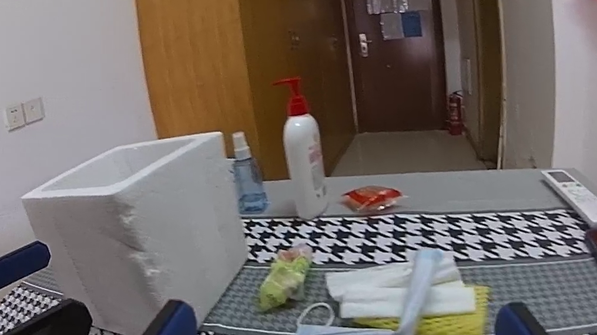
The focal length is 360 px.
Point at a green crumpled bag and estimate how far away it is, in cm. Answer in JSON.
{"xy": [282, 279], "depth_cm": 33.8}
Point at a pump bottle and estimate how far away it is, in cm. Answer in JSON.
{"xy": [304, 165], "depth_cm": 48.7}
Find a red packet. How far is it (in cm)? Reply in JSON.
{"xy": [372, 198], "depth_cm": 50.3}
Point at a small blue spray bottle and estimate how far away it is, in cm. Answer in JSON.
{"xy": [247, 182], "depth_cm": 55.0}
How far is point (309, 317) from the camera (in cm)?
32.8
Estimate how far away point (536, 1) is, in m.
1.199
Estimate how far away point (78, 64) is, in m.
1.114
